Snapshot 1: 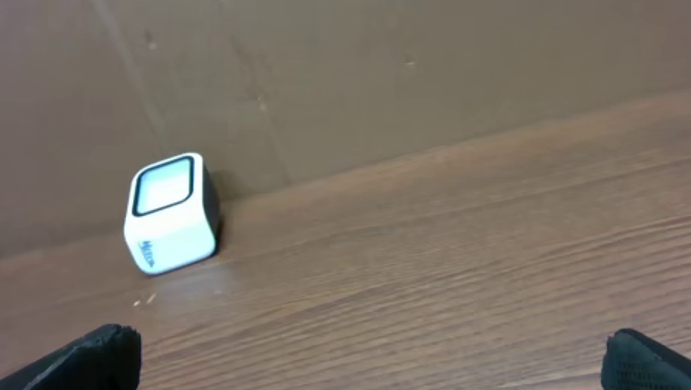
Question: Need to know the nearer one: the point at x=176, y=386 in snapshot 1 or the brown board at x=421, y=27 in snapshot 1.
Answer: point at x=176, y=386 in snapshot 1

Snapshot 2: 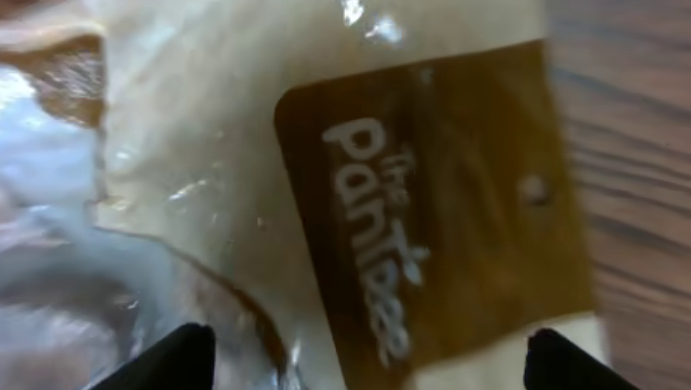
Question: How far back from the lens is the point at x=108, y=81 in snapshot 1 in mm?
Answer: 624

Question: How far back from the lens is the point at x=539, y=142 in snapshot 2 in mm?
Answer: 113

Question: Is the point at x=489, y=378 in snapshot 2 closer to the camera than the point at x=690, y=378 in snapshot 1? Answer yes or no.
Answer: No.

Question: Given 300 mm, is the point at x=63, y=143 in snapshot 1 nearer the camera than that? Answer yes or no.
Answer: No.

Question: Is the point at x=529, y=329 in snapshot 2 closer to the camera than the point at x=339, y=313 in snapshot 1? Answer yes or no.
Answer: Yes.

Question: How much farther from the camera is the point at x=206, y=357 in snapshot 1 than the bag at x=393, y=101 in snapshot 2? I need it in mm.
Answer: 290

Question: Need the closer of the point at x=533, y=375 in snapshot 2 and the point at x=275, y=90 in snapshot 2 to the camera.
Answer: point at x=533, y=375 in snapshot 2

